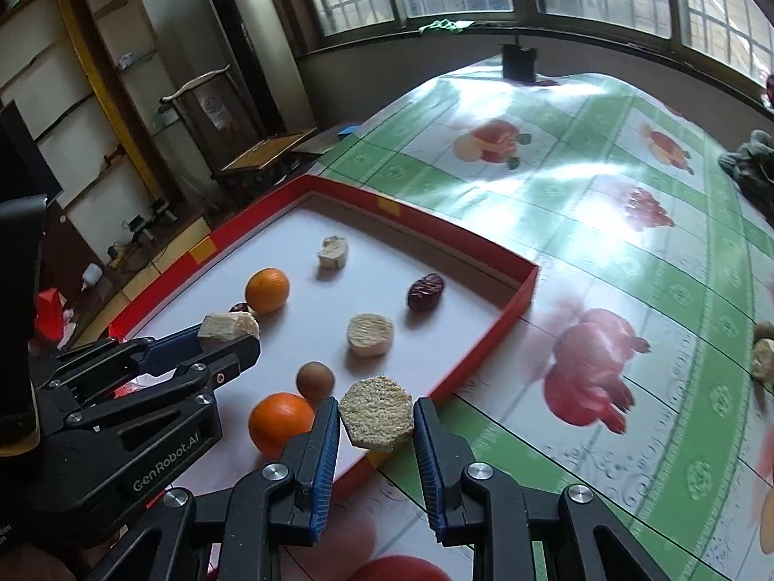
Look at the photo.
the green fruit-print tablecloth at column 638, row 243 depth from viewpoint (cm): 21.0
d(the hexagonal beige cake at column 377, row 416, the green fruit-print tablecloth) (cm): 26.5
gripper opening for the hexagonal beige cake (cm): 2.6
